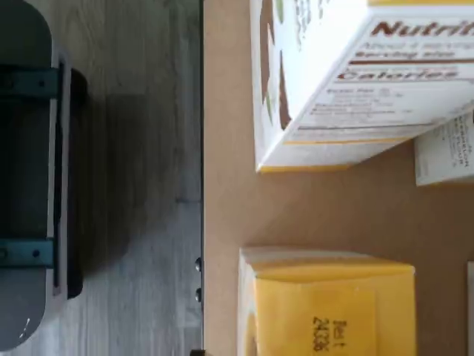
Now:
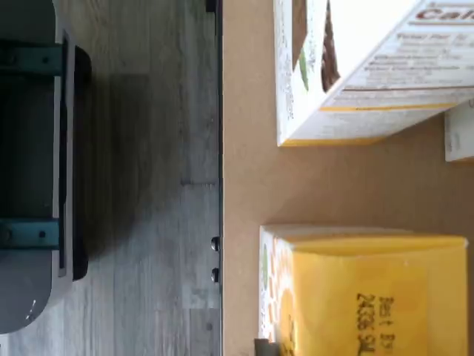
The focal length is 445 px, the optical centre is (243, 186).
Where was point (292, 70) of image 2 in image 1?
[262, 105]
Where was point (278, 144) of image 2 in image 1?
[256, 169]
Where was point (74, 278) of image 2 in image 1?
[68, 296]
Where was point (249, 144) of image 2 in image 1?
[229, 170]
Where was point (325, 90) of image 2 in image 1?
[283, 129]
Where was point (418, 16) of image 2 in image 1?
[339, 77]
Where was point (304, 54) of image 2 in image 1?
[268, 93]
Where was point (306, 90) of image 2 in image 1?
[271, 124]
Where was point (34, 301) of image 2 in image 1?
[28, 320]
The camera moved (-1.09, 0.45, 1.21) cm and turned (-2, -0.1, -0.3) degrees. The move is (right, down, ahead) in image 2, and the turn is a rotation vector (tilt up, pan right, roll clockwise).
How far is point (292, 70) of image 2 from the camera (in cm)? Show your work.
Match in image 1: (262, 105)
Lens distortion: small
Without the rotation = (262, 105) rotated by (2, 0.1, 0.3) degrees = (263, 89)
Parallax in x = 263 - 292 = -29 px
Pixels from centre = 263 - 243 = 20 px
Depth = (focal length × move right - pixels from centre × move ahead) / parallax = (445 × (-1.09) - 20 × 1.21) / (-29) = (-485.05 - 24.2) / (-29) = -509.25 / (-29) = 17.6 cm
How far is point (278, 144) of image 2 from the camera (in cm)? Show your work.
Match in image 1: (256, 169)
Lens distortion: small
Without the rotation = (256, 169) rotated by (2, 0.1, 0.3) degrees = (257, 153)
Parallax in x = 257 - 278 = -21 px
Pixels from centre = 257 - 243 = 14 px
Depth = (focal length × move right - pixels from centre × move ahead) / parallax = (445 × (-1.09) - 14 × 1.21) / (-21) = (-485.05 - 16.94) / (-21) = -501.99 / (-21) = 23.9 cm
